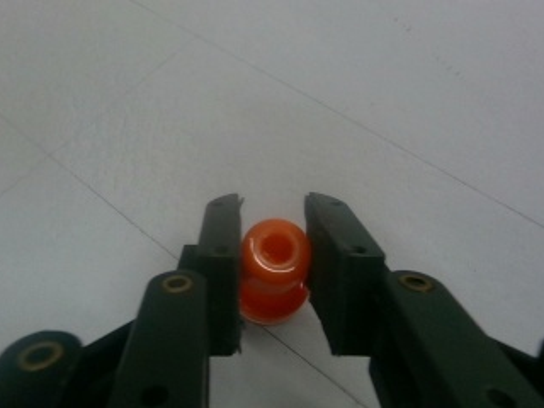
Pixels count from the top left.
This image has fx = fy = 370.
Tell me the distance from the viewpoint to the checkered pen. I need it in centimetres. I don't see a checkered pen.
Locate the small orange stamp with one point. (272, 269)
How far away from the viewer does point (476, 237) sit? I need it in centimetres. about 14 centimetres
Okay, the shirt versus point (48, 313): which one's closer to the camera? I can't spot any shirt.
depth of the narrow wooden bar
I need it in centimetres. This image doesn't seem to have a narrow wooden bar in it.
